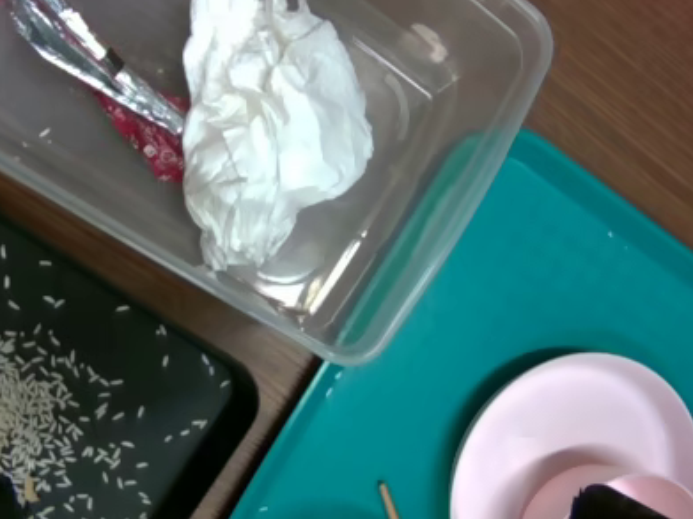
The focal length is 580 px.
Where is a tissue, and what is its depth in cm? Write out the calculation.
Location: (268, 116)
Edge pixels: (185, 127), (371, 127)
Size in pixels = 371 - 185 = 186 px
Physical size ≈ 10.1 cm
Distance = focal length × physical size / size in pixels = 580 × 10.1 / 186 = 31.5 cm
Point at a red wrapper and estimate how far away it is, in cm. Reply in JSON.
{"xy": [91, 73], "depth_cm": 28.1}
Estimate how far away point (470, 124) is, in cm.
33.6
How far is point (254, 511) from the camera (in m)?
0.353
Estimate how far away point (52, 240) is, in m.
0.322
